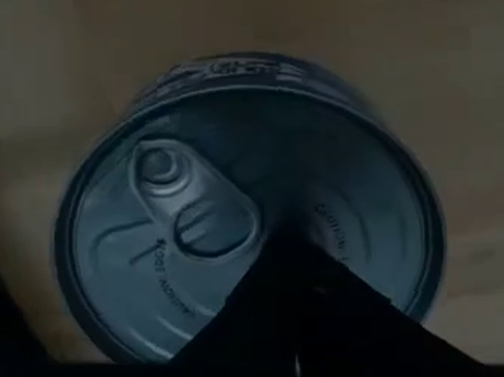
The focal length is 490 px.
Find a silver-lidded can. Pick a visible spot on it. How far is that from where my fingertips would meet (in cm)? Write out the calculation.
Where the fingertips would meet: at (302, 265), depth ~ 11.0 cm
Silver-lidded can: at (248, 144), depth ~ 11.2 cm
Forward = object depth - fingertip depth = 11.2 - 11.0 = 0.2 cm
Right of the fingertips ~ -1.2 cm
Down from the fingertips ~ -2.7 cm
Straight-line distance = sqrt(forward**2 + right**2 + down**2) = sqrt(0.2**2 + (-1.2)**2 + (-2.7)**2) = 3.0 cm
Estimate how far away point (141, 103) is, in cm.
11.2
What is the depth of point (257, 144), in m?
0.112
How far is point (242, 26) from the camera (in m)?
0.112
